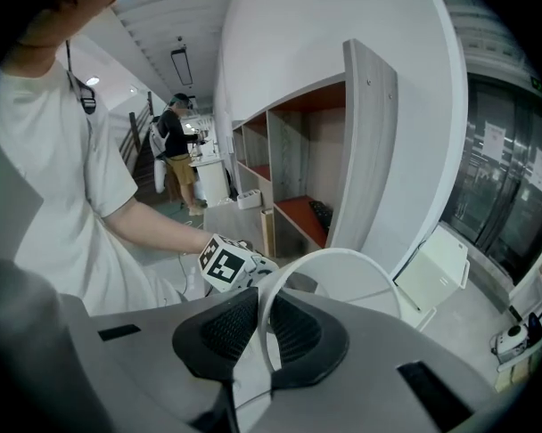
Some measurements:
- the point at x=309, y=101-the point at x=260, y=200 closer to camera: The point at x=309, y=101
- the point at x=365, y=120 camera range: 5.3 inches
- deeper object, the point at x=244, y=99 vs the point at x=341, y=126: The point at x=244, y=99
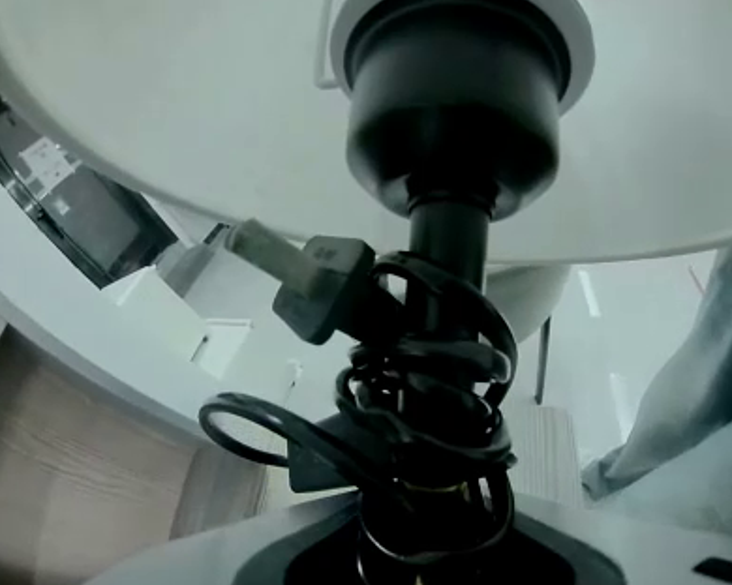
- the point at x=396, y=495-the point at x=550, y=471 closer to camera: The point at x=396, y=495
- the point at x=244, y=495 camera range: 10.0 inches
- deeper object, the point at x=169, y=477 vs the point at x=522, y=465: The point at x=169, y=477
